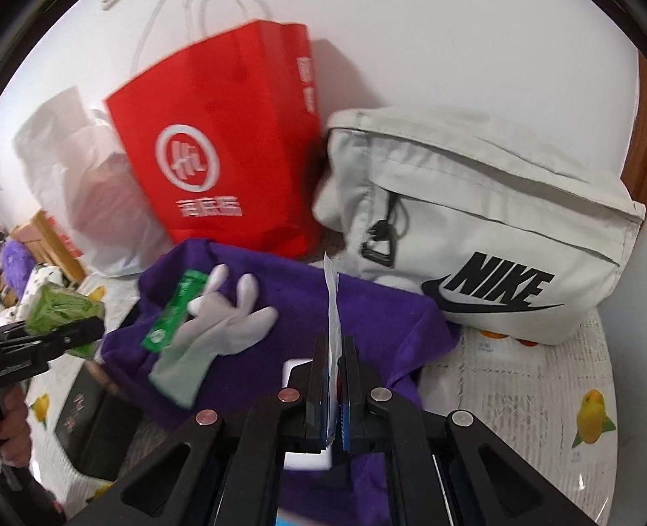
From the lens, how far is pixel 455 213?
0.174 metres

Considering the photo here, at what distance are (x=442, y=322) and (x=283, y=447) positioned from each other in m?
0.191

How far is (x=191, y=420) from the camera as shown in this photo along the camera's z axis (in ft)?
0.197

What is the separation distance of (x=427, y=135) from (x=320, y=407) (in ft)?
0.579

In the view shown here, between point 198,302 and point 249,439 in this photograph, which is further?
point 198,302

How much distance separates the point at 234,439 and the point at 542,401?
27.3 centimetres

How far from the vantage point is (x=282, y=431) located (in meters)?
0.064

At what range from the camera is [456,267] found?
188 mm

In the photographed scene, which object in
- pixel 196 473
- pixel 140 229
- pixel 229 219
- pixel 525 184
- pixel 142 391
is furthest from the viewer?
pixel 140 229

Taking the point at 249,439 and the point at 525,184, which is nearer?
the point at 249,439

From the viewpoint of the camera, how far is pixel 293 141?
23.3 centimetres

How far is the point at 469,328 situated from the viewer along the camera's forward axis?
0.771 ft

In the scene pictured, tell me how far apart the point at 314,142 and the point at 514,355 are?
1.046 ft

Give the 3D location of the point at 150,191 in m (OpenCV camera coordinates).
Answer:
(-0.234, -0.099, 0.290)

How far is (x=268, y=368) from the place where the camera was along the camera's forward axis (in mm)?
231

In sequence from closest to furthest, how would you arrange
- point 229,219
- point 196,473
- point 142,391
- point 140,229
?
point 196,473 < point 142,391 < point 229,219 < point 140,229

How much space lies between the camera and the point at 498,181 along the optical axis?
0.158m

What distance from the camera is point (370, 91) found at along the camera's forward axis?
0.261 metres

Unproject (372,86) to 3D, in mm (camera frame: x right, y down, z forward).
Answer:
(55, -210, 256)

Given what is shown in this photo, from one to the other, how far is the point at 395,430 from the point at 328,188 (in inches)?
9.36

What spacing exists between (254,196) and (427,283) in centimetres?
18.9

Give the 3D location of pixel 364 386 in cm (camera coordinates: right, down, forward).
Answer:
(1.4, 4.2, 8.2)

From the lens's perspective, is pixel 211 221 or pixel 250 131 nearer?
pixel 250 131
